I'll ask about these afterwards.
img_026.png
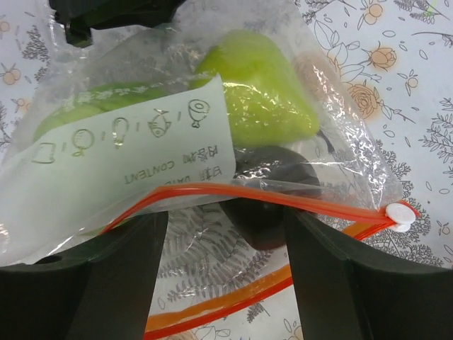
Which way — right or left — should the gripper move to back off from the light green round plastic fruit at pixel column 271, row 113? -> left
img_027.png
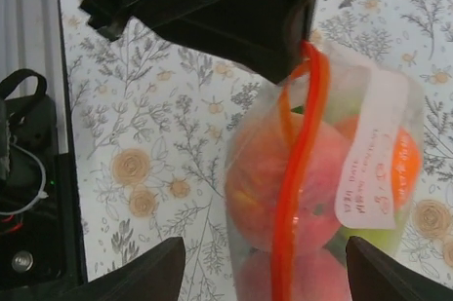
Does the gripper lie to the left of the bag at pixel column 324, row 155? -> yes
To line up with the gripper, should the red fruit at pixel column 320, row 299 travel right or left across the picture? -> left
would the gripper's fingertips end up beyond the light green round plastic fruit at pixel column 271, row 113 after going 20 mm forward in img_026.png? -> no
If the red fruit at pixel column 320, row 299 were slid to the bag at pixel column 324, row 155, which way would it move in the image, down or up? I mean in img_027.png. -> up
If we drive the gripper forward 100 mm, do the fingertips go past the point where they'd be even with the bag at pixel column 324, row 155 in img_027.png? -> yes
